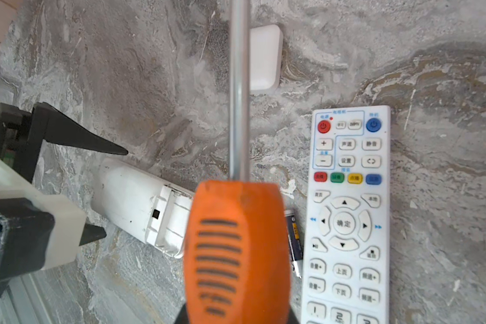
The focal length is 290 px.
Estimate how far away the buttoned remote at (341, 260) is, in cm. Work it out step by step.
Real span ≈ 4.9 cm
Opposite edges: (303, 260), (389, 261)
Span in the image = √((389 − 303)² + (261 − 260)²) = 86 px
Distance from the camera = focal length × real span / span in the image = 290 × 4.9 / 86 = 16.5 cm
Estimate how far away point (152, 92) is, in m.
0.309
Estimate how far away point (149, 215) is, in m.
0.255
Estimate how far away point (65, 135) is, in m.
0.224
